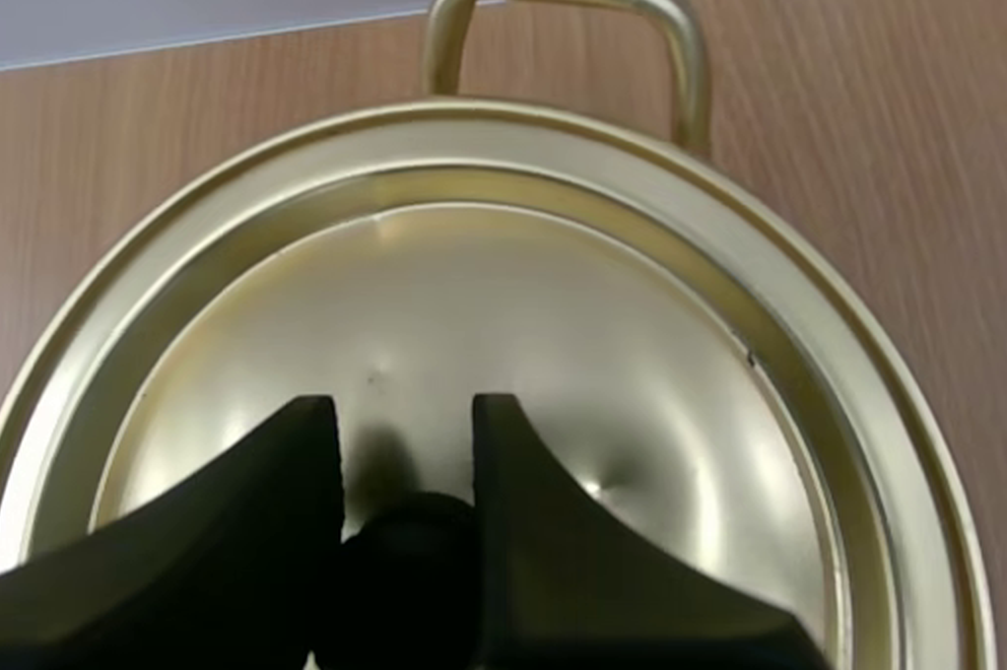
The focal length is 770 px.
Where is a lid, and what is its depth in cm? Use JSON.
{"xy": [402, 261], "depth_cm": 14.1}
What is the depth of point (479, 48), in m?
0.223
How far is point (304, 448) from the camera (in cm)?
10.9
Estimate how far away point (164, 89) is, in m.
0.238
